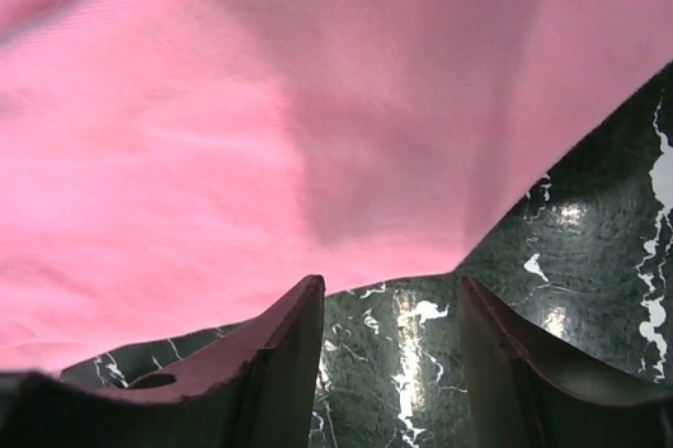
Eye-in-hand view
I want to know the distance between the gripper fingertips and the pink cloth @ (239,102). Measure in cm. Leave out the unit. 6.7
